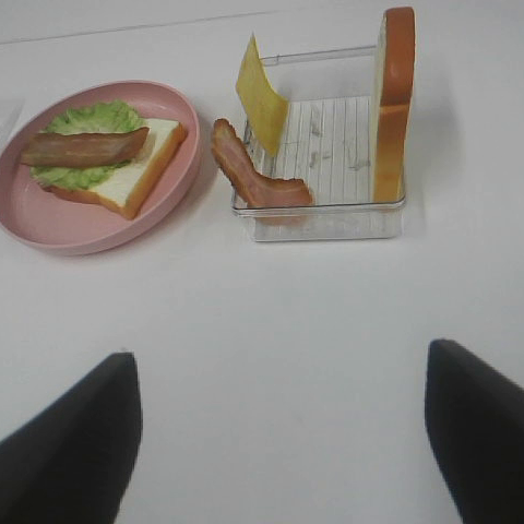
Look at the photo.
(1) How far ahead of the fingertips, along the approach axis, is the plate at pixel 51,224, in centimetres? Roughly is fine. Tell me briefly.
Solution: That'd be 38cm.
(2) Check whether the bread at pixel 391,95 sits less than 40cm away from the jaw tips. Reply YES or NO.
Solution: YES
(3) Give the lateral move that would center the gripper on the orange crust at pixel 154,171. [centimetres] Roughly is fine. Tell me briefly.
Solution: 10cm to the left.
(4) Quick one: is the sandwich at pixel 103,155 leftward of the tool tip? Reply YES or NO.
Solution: YES
